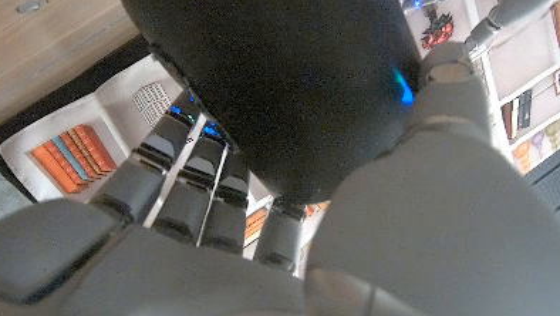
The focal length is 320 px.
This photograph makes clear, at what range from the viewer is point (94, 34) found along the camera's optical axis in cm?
43.8

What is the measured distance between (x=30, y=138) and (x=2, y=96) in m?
0.229

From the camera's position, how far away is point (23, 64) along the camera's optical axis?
361 millimetres

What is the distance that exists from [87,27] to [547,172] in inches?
91.59

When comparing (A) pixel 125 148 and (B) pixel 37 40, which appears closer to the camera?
(B) pixel 37 40

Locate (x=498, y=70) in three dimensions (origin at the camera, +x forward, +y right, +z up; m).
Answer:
(0.866, 0.587, 0.216)

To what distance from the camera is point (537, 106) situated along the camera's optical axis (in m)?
0.935

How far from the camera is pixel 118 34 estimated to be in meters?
0.536

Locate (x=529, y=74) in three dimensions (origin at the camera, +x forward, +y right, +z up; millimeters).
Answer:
(897, 696, 213)

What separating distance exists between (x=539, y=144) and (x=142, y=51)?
1.137 m

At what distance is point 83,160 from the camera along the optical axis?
663mm

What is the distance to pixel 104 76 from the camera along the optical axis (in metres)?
0.656

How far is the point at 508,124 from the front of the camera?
92.4 centimetres

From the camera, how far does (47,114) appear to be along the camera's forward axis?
25.76 inches

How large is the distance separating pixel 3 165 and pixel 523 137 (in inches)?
52.84
